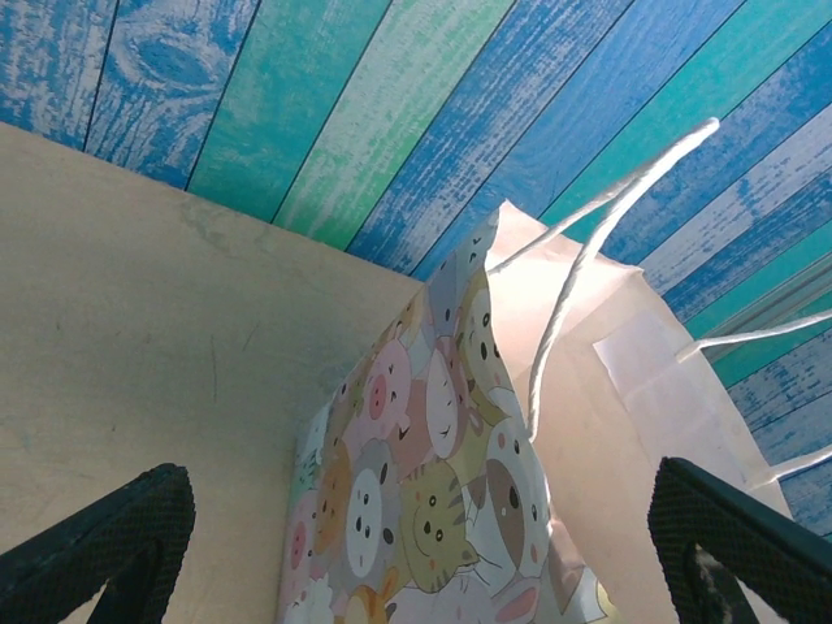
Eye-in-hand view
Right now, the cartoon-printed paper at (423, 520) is 12.4 cm from the gripper tips.
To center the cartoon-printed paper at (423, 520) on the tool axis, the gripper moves 0.1 cm right and 9.8 cm down.
